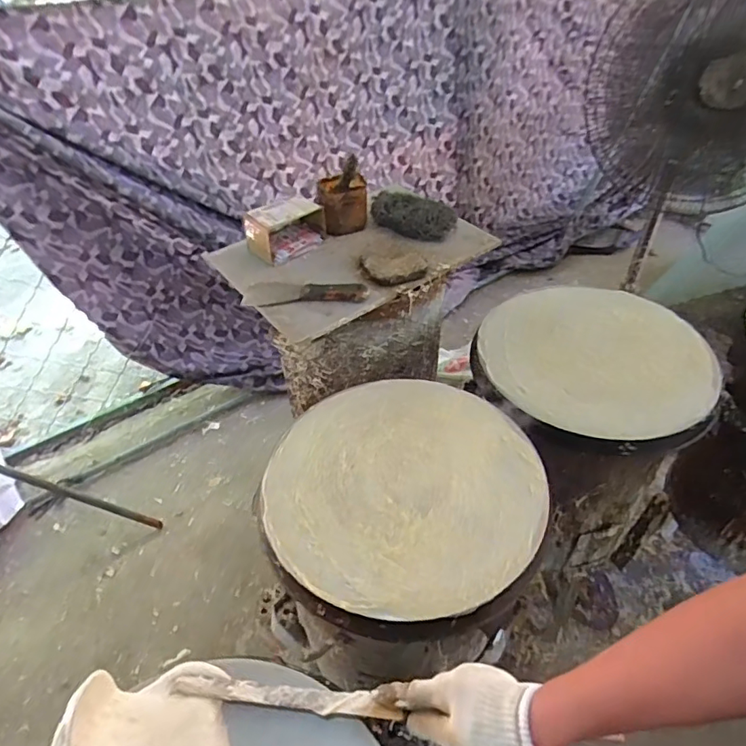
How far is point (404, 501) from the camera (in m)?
0.713
